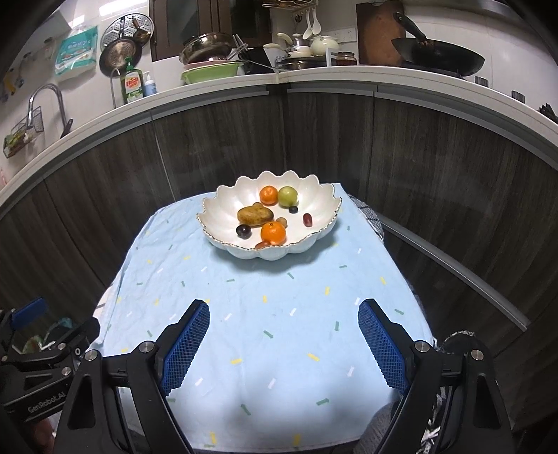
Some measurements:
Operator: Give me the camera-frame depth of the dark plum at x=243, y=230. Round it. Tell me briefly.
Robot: About 0.43 meters.
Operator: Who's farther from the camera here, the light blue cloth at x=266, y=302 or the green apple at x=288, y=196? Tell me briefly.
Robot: The green apple is further away.
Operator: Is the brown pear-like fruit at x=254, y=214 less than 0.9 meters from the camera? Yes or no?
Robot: yes
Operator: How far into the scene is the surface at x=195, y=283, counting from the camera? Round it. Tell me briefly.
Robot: It's 0.36 meters away.
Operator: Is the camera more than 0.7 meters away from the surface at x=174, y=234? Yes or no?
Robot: no
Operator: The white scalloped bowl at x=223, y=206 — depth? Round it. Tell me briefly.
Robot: 0.50 meters, roughly.
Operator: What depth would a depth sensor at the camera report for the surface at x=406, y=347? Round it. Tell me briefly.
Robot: 0.07 meters from the camera.
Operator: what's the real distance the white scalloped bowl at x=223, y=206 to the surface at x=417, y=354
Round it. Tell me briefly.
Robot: They're about 0.48 meters apart.
